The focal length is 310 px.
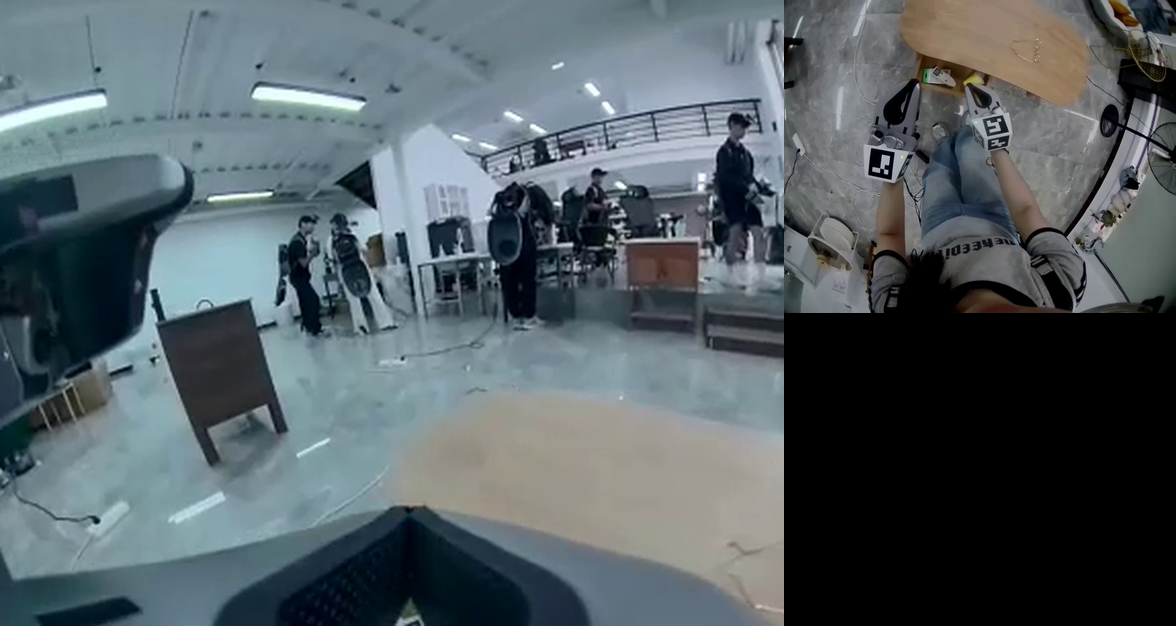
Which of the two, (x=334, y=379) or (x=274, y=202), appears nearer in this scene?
(x=334, y=379)

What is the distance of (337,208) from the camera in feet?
21.40

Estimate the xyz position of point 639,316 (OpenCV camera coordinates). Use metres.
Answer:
(2.173, -0.025, 2.258)

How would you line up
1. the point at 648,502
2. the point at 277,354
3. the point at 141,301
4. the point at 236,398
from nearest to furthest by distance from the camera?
the point at 141,301, the point at 648,502, the point at 236,398, the point at 277,354

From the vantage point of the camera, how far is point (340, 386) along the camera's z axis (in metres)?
2.15

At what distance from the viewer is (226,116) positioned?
3143 millimetres

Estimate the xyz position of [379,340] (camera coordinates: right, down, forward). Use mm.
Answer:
(-137, 292, 3400)

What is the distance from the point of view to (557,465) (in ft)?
1.26

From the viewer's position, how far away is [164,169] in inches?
4.98

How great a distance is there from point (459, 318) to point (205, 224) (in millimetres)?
4859

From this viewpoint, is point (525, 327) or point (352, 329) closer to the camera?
point (525, 327)

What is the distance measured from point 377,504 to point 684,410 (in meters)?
1.45

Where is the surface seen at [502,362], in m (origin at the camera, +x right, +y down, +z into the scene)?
(0.797, 0.344, 2.108)

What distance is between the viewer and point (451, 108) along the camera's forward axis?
3468 millimetres

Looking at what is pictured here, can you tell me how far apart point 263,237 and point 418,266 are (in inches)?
134.21

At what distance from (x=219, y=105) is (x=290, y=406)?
325.9 cm

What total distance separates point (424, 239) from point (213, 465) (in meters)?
3.90

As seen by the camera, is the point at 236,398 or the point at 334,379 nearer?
the point at 236,398

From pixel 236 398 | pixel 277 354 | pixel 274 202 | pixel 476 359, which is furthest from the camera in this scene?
pixel 274 202

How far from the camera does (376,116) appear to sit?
4005 millimetres

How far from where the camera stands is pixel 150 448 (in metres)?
1.59

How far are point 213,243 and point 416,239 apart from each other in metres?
3.78

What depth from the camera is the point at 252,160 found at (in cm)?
455.1
